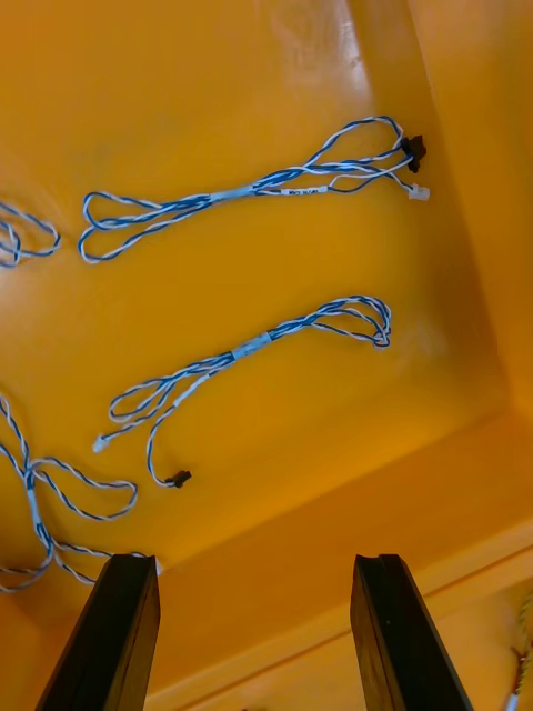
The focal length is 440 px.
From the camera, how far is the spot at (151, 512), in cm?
23.6 cm
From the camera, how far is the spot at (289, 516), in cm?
24.7 cm
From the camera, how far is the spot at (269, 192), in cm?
18.7 cm
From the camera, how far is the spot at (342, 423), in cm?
23.4 cm
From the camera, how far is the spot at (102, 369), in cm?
20.5 cm
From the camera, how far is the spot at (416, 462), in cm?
24.2 cm
